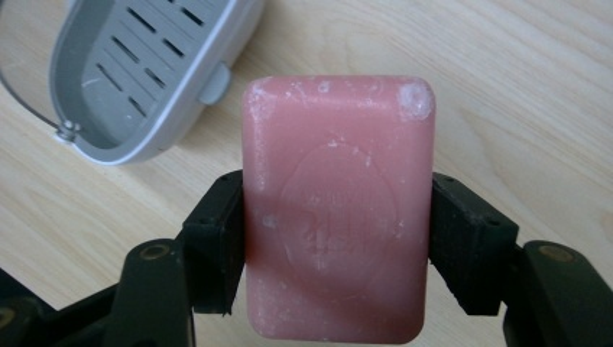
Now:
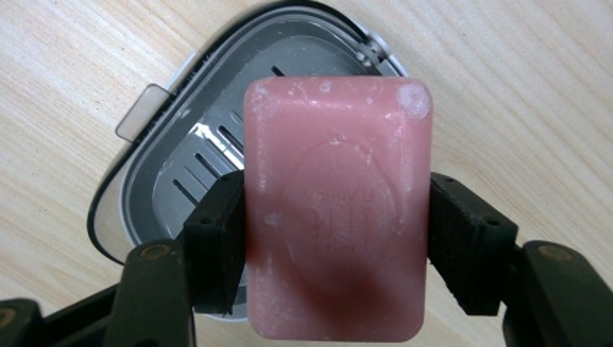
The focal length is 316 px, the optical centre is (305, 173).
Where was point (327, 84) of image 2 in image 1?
moved
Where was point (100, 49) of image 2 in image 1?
out of view
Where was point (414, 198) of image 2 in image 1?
moved
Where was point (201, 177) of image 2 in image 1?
[121, 62]
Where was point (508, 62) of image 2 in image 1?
out of view
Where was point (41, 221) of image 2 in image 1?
[20, 144]
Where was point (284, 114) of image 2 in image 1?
moved
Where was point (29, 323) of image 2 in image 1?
on the gripper
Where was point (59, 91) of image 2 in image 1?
[30, 24]
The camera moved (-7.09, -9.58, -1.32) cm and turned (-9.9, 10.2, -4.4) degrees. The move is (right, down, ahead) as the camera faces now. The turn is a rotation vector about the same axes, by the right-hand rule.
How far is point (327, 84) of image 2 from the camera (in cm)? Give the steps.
Same point in image 1: it moved, so can't triangulate
Estimated depth ~ 8.0 cm
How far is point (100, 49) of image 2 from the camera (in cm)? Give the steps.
Same point in image 1: out of view, so can't triangulate
Estimated depth ~ 15.0 cm
